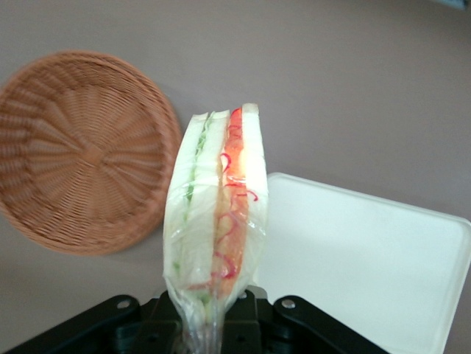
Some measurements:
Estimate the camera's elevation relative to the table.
Approximately 46.8 cm.
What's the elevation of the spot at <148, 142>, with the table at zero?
Approximately 1.6 cm.
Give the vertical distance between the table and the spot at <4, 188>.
Approximately 3.8 cm.
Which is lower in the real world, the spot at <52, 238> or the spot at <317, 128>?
The spot at <317, 128>.
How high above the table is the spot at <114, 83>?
Approximately 2.8 cm.
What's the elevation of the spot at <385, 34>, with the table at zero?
Approximately 0.0 cm.
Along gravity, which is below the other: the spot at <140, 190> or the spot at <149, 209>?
The spot at <140, 190>.
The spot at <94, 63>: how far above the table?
Approximately 5.2 cm.
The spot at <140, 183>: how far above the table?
Approximately 1.5 cm.
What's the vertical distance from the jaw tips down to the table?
Approximately 30.8 cm.
